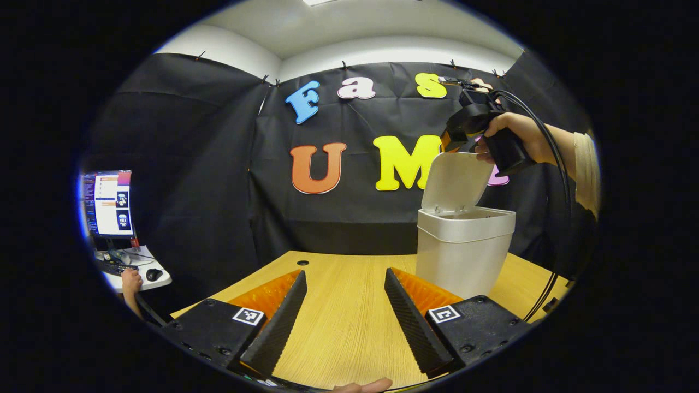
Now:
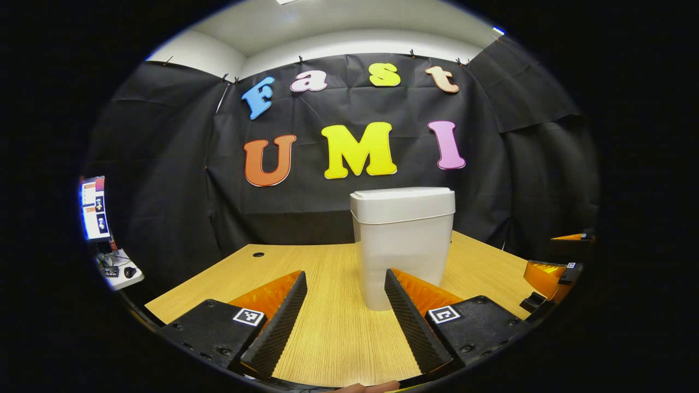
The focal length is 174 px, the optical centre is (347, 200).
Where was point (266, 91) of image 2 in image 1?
[312, 95]
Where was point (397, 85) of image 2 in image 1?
[444, 97]
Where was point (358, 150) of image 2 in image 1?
[410, 163]
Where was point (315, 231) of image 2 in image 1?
[363, 242]
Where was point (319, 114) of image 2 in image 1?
[369, 123]
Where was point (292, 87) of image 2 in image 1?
[340, 93]
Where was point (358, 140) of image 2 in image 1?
[410, 152]
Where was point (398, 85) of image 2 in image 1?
[445, 97]
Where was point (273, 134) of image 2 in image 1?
[322, 141]
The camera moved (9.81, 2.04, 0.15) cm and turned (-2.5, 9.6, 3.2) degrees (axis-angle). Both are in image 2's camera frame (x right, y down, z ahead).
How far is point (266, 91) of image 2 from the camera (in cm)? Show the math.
Match in image 1: (312, 95)
Lens distortion: too large to triangulate
Depth by eye ~ 75.0 cm
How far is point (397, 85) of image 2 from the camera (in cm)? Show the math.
Match in image 1: (444, 97)
Lens distortion: too large to triangulate
Depth by eye ~ 74.5 cm
